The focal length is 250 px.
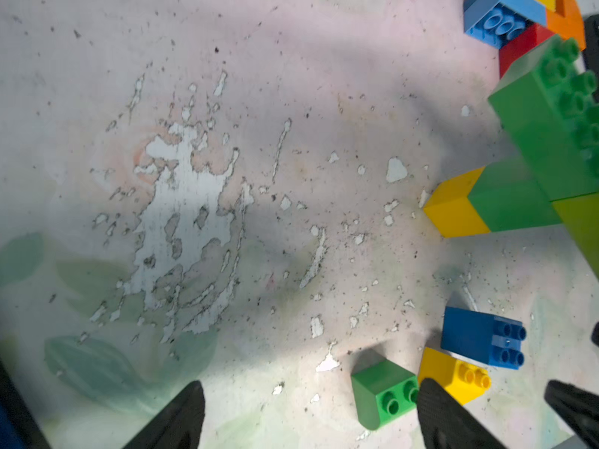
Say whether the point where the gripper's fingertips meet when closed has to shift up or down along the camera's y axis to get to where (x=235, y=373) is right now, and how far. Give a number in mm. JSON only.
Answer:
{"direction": "down", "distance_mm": 23}

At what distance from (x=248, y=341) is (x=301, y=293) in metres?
0.04

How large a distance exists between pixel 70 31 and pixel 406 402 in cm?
26.0

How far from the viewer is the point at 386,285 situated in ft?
0.59

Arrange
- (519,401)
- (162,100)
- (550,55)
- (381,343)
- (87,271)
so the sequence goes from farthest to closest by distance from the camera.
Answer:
(519,401), (381,343), (162,100), (87,271), (550,55)

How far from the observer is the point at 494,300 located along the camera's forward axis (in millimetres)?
212

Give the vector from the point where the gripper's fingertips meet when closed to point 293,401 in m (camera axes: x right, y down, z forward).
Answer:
(-0.008, 0.046, 0.057)

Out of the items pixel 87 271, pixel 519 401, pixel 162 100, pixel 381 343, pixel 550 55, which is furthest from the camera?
pixel 519 401

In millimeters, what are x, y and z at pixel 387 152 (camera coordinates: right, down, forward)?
(68, -50, 193)

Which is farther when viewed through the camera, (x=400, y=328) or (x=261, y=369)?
(x=400, y=328)

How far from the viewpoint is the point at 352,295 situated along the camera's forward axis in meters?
0.17

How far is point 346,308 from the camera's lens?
0.17 m

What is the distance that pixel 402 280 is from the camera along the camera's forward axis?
0.602ft

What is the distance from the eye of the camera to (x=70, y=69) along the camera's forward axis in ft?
0.45

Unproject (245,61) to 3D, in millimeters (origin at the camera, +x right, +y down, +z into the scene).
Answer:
(-33, -94, 166)

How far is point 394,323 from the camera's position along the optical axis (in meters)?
0.18

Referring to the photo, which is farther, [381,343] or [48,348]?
[381,343]

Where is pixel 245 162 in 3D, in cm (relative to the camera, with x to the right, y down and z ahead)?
(-3.2, -3.5, 15.8)

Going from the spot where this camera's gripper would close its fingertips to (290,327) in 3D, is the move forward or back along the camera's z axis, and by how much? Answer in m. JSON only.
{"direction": "forward", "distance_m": 0.062}

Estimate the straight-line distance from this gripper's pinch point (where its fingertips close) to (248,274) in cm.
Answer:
7.3

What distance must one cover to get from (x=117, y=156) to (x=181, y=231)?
0.05 meters

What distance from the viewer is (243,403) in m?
0.14

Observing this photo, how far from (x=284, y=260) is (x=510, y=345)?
0.16 metres

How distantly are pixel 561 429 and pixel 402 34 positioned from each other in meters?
0.38

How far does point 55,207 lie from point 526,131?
0.735ft

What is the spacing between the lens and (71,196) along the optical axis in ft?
0.42

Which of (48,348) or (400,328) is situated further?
(400,328)
